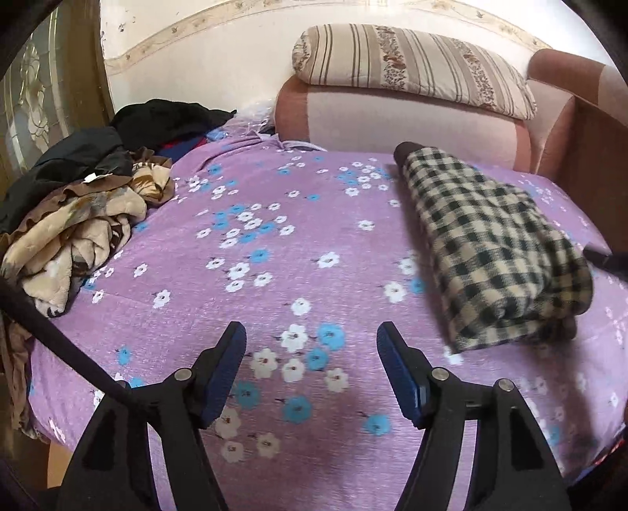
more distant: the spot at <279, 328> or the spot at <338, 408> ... The spot at <279, 328>.
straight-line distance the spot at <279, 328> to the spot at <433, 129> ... 23.8 inches.
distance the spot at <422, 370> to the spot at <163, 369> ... 8.2 inches.
